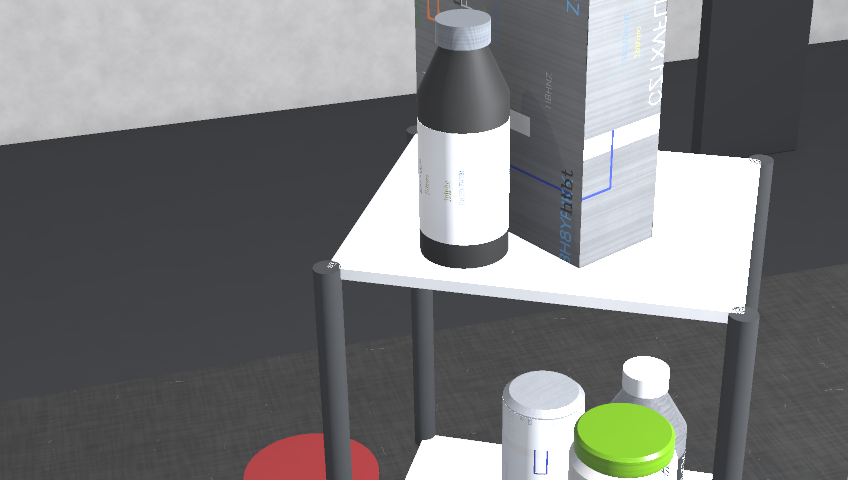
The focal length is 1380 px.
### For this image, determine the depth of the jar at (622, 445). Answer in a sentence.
Relative to the camera, the jar at (622, 445) sits at a depth of 82.4 cm.

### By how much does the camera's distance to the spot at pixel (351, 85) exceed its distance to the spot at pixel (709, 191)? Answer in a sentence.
From the viewpoint, the spot at pixel (351, 85) is farther than the spot at pixel (709, 191) by approximately 276.4 cm.

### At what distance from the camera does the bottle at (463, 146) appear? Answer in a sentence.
The bottle at (463, 146) lies at roughly 74.0 cm from the camera.

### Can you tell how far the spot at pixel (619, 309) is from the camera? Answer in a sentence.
Looking through the camera, the spot at pixel (619, 309) is about 74.4 cm away.

